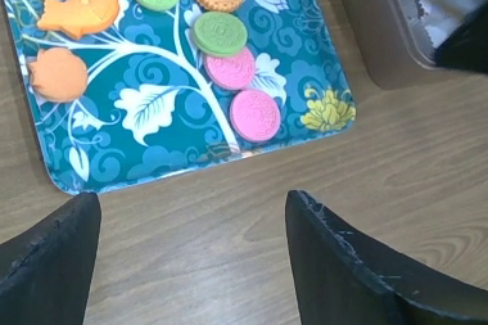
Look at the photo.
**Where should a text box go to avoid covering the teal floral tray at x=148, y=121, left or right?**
Right.

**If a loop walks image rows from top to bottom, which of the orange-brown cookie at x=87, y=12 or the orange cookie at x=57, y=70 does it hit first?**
The orange-brown cookie.

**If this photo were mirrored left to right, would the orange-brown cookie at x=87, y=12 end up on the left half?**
No.

